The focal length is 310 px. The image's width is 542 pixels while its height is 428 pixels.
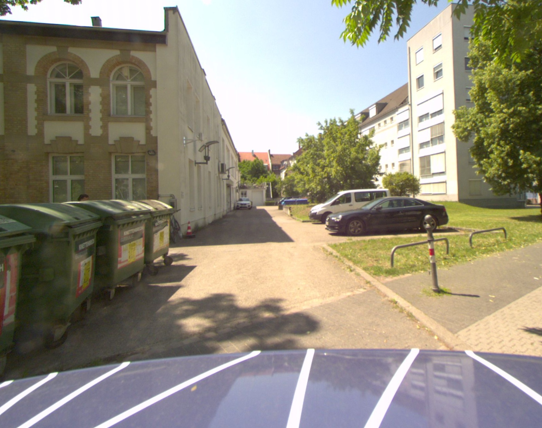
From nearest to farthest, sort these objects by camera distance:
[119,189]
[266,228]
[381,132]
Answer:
[119,189], [266,228], [381,132]

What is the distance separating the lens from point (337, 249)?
27.2ft

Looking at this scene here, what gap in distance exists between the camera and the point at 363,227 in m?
10.6

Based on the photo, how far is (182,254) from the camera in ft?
30.5

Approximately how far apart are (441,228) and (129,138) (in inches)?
472

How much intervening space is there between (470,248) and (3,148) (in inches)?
598

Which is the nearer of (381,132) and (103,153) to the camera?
(103,153)

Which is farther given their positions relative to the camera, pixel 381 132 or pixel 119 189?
pixel 381 132

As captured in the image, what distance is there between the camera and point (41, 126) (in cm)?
1209

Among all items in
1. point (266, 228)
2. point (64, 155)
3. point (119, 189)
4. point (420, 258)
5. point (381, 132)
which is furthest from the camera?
point (381, 132)

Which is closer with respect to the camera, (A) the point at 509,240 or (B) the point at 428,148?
(A) the point at 509,240

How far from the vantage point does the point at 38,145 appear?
1210 cm

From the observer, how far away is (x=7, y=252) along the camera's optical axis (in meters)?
2.96

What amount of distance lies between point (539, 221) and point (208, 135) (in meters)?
19.2

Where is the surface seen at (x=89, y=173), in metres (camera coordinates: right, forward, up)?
(-6.47, 12.19, 1.50)

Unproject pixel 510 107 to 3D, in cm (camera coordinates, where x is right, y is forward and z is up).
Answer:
(1098, 1246, 485)

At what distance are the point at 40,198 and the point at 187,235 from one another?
5.28m

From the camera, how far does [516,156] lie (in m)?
13.1

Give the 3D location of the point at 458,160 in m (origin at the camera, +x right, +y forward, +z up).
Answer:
(18.36, 27.62, 5.20)

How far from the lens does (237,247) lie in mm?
10122

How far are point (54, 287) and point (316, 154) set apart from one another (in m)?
24.9

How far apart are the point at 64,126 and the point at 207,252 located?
759 cm

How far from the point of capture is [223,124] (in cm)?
2809
